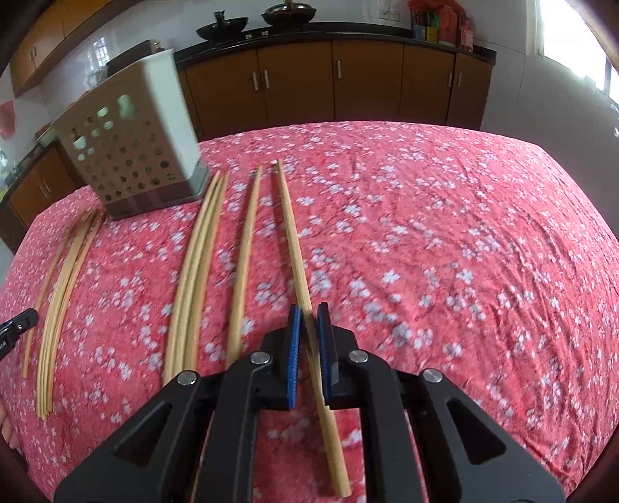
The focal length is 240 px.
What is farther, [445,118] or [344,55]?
[445,118]

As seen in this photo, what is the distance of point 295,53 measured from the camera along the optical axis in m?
0.906

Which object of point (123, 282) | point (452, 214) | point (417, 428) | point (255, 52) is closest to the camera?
point (417, 428)

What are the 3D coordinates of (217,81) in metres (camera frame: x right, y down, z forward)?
(-0.479, -0.886, 0.945)

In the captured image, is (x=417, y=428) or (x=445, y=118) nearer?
(x=417, y=428)

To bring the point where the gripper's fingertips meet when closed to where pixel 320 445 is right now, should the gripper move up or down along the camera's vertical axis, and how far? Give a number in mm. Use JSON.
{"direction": "down", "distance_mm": 58}

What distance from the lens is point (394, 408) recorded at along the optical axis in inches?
2.01

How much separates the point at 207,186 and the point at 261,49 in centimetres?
114.6

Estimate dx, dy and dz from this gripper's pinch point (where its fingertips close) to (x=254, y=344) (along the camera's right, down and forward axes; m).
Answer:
(-0.031, 0.015, -0.006)

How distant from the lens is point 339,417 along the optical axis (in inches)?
3.81

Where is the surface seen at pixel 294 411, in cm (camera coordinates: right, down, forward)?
(-0.7, 8.0, 10.0)

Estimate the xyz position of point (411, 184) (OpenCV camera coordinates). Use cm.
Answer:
(9.6, -6.3, 20.5)

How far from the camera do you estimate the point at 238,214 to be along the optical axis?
0.630ft

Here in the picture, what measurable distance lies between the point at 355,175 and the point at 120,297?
234 mm

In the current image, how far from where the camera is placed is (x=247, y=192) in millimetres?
210

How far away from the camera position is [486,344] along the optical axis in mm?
107

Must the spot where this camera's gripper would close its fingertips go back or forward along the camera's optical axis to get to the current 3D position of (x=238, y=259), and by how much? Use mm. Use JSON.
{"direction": "forward", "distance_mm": 29}

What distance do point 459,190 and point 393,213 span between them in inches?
3.57

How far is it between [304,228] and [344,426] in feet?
0.439

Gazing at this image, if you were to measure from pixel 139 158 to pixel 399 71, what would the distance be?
1.444 metres

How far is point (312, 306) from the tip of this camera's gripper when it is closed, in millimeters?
8

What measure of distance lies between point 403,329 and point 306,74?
131.9 cm

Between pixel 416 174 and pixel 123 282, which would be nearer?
pixel 123 282

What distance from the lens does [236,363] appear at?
73 millimetres

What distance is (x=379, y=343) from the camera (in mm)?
120

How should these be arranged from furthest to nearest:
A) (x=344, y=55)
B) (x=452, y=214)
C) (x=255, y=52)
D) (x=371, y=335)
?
1. (x=344, y=55)
2. (x=255, y=52)
3. (x=452, y=214)
4. (x=371, y=335)

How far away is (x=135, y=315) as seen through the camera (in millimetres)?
136
